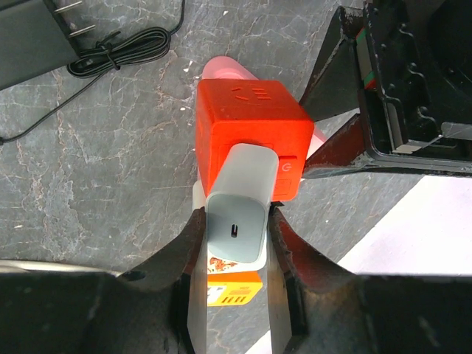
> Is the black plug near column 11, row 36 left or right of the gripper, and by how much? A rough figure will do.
Estimate: 0.11 m left.
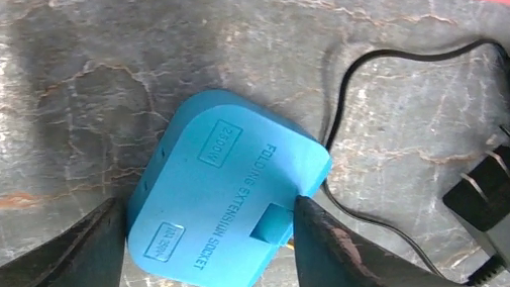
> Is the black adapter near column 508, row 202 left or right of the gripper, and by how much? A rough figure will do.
Estimate: 0.11 m right.
